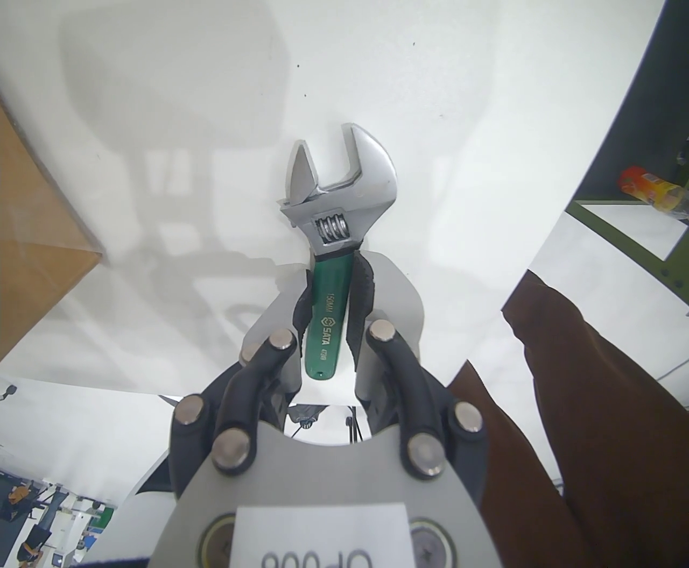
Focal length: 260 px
Between the point at x=589, y=295 and the wrench at x=339, y=187, the one closer to the camera is the wrench at x=339, y=187.
The camera is separated from the point at x=259, y=168 by 9.4 cm.
The range from the camera to the point at x=475, y=283 is 12.8 cm.
The distance from the camera to the point at x=586, y=38 comes out to 6.6 cm.
The camera sees the point at x=550, y=173 at a depth of 9.3 cm.
The image puts the point at x=85, y=94 at a depth of 7.8 cm.
